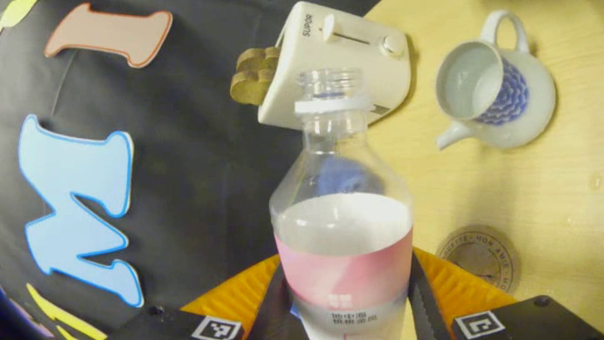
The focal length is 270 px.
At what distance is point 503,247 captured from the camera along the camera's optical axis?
0.599ft

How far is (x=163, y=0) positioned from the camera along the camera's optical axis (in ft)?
1.27

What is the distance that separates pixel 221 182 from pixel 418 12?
1.507ft

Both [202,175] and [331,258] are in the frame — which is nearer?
[331,258]

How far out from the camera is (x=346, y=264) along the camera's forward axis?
90 mm

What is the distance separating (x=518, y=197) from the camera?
0.18 meters

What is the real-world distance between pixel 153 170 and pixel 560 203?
52.9 centimetres

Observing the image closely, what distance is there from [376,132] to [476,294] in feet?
1.20

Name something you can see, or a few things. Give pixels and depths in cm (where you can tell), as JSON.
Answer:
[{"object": "water bottle", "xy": [344, 227]}, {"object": "coaster", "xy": [477, 256], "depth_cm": 21.0}]

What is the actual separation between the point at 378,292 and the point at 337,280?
19 mm

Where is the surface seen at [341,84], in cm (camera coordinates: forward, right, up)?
(9.1, 1.4, 3.5)

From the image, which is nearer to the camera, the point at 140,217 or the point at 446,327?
the point at 446,327

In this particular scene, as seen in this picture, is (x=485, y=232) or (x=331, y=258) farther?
(x=485, y=232)

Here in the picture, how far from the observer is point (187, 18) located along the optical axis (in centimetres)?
40.5

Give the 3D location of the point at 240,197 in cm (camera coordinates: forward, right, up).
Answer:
(44.6, -10.6, -5.5)

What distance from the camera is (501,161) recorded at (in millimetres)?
200

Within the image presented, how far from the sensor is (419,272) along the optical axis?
10.7 cm

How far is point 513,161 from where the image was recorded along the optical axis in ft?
0.61
